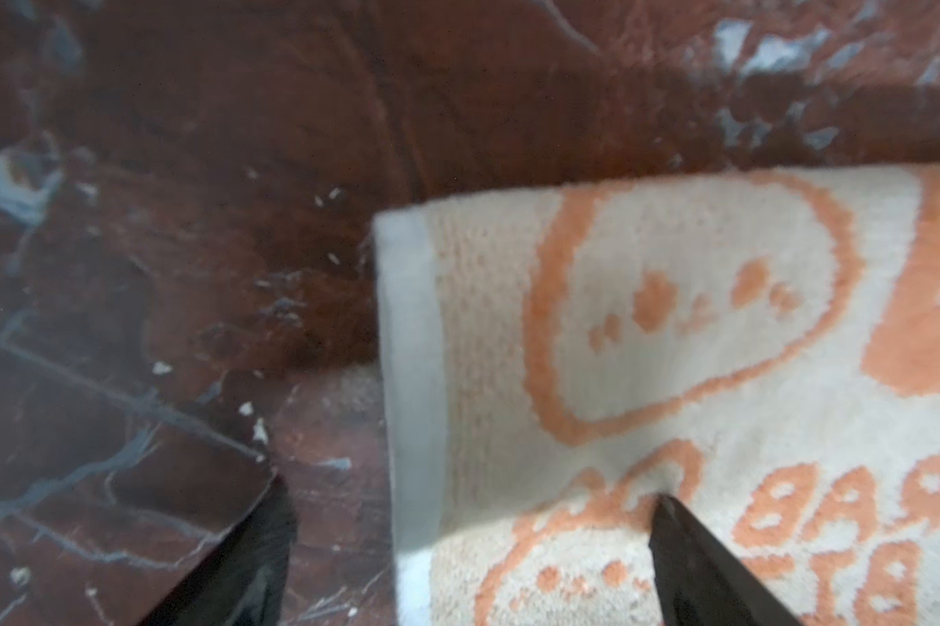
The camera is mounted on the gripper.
(1) Up or down, going by the wrist camera, to point the end effector at the towel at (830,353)? Reply in plain English.
Solution: In the camera picture, the vertical way to aim at the towel is up.
(2) Please say if the towel is on the left or right of the tool. Reply in plain English.
Solution: In this image, the towel sits on the gripper's right.
